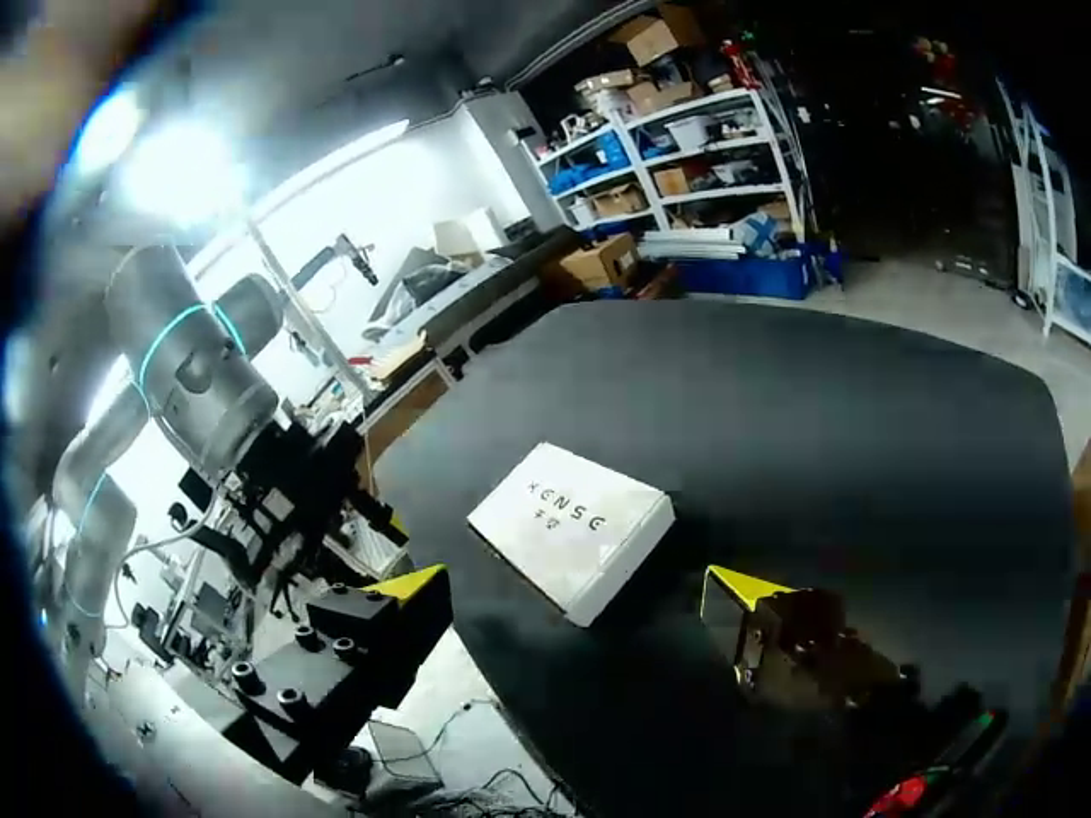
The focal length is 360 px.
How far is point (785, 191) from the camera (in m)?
1.663
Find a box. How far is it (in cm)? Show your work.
Position in the image: (571, 527)
Edge pixels: (523, 576), (619, 474)
Apparent size = √((619 - 523)² + (576 - 474)²) = 140 px
Actual size ≈ 14.5 cm
Distance from the camera = focal length × actual size / apparent size = 360 × 14.5 / 140 = 37.3 cm
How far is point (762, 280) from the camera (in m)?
1.957
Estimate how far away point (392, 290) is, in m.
2.733
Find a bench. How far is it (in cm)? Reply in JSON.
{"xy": [819, 411], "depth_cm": 35.9}
